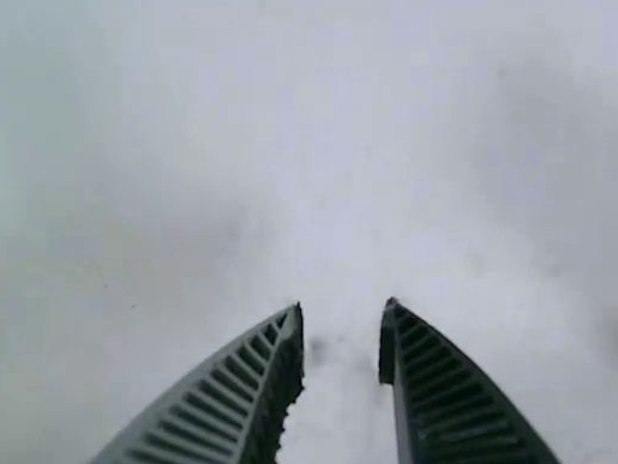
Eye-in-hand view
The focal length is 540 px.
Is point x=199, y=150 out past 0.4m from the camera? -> No.
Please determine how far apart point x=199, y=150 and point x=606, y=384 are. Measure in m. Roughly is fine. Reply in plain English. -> The Euclidean distance from point x=199, y=150 to point x=606, y=384 measures 0.18m.
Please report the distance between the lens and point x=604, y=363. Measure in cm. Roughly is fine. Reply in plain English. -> The z-distance from the camera to point x=604, y=363 is 20cm.
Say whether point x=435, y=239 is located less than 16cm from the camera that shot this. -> No.
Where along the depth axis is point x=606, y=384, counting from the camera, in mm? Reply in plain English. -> The range from the camera to point x=606, y=384 is 196mm.
